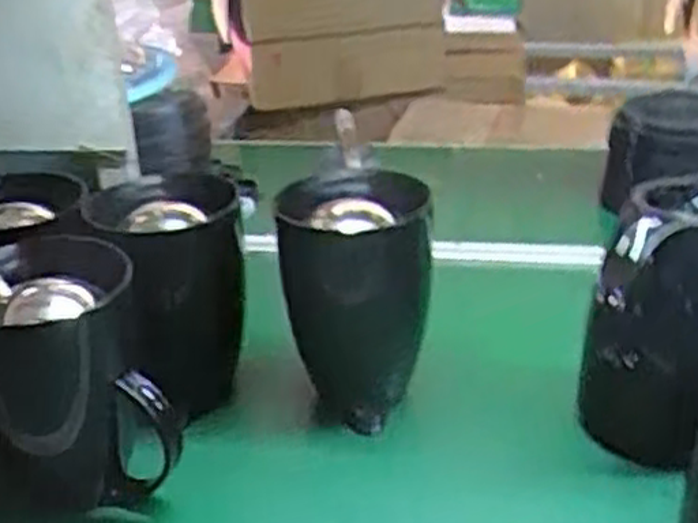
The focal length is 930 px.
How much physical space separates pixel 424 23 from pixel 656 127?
82.8 cm

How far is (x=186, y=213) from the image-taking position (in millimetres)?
788

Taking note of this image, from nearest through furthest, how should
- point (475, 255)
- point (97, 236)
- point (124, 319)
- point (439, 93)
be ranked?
point (124, 319)
point (97, 236)
point (475, 255)
point (439, 93)

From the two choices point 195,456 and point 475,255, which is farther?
point 475,255

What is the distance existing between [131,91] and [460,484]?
751mm

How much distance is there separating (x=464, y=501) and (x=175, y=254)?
0.296 m

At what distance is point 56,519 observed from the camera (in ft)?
2.335

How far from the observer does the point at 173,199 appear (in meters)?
0.805

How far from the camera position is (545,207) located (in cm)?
149.4

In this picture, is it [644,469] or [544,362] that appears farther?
[544,362]

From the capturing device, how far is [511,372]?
33.18 inches

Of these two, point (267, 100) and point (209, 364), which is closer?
point (209, 364)

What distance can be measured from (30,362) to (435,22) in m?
1.423

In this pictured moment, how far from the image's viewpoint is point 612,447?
2.485 ft

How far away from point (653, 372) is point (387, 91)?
1394mm

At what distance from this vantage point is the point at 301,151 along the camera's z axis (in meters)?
1.349

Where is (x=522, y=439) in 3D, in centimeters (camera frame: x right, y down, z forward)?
(14.4, 14.7, 77.8)

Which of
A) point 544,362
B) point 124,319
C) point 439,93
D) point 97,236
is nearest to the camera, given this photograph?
point 124,319

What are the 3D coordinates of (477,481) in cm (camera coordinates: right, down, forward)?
(10.1, 17.3, 74.0)

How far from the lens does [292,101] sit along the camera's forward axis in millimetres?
2119

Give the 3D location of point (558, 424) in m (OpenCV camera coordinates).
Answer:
(0.175, 0.136, 0.789)

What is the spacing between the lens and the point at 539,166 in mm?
1449

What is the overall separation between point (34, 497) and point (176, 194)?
27.9cm
